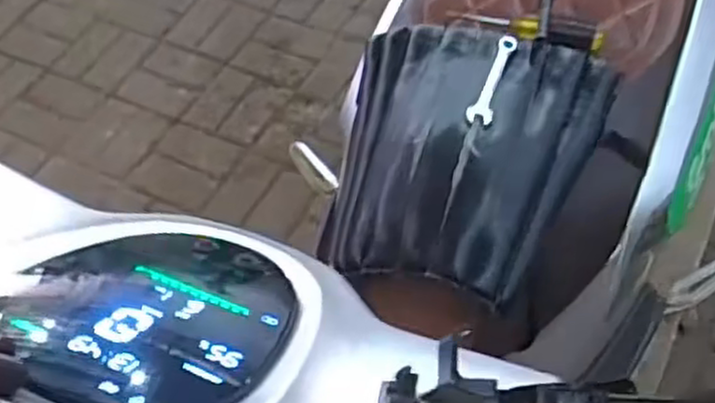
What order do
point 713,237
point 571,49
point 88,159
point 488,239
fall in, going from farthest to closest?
point 88,159 → point 713,237 → point 571,49 → point 488,239

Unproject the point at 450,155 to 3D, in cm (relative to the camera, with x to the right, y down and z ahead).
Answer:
(8.5, -4.2, 68.5)

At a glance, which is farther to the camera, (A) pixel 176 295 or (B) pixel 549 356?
(B) pixel 549 356

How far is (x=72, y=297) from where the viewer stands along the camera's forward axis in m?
0.304

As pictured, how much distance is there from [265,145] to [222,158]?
11.5 cm

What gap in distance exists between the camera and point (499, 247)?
674 mm

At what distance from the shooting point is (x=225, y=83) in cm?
183.3

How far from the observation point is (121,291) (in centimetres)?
31.7

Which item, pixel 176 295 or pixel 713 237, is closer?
pixel 176 295

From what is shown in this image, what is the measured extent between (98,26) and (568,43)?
1.604m

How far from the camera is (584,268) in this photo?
783mm

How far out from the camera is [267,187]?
1.610 metres

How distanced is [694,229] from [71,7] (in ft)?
5.614

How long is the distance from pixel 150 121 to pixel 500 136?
1.277 metres

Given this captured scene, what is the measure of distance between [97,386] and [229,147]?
57.32 inches

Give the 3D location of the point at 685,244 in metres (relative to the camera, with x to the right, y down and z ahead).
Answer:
(0.650, 0.085, 1.466)

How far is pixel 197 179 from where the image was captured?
165.7 centimetres

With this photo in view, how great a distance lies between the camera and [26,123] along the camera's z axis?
185.2 centimetres

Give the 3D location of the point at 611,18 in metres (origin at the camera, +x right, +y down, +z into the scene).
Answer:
(0.265, -0.190, 0.781)

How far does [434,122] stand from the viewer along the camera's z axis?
2.359 ft

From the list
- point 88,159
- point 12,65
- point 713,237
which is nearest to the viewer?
point 713,237

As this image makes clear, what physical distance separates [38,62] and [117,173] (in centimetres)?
49.3

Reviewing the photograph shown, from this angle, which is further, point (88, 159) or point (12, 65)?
point (12, 65)
